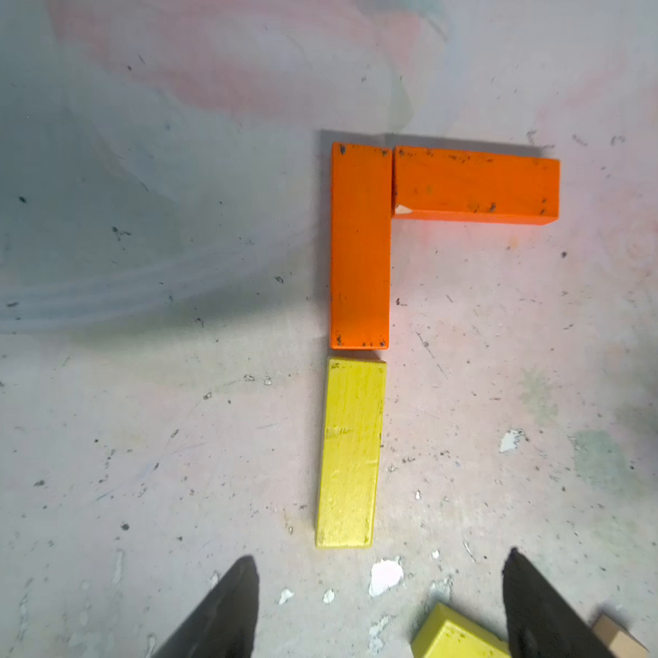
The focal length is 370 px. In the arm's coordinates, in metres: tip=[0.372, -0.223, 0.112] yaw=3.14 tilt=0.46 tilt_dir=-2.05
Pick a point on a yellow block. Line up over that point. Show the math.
Yellow block: pixel (351, 453)
Where the gripper would land: (341, 448)
Error right in the image ≈ 0.005 m
Error up in the image ≈ -0.002 m
Image right, in the arm's axes = (cos(yaw), sin(yaw)) = (cos(3.14), sin(3.14)) = (-1.000, 0.002)
Image up, in the arm's axes = (-sin(yaw), cos(yaw)) = (-0.002, -1.000)
Move = error right · image right + error up · image up = 0.005 · (-1.000, 0.002) + (-0.002) · (-0.002, -1.000) = (-0.005, 0.002) m
Target = tip + move = (0.372, -0.223) + (-0.005, 0.002) = (0.367, -0.221) m
Distance to move = √((-0.005)² + 0.002²) = 0.005 m
Lined up to begin with (within 0.02 m)? 0.005 < 0.02, so yes
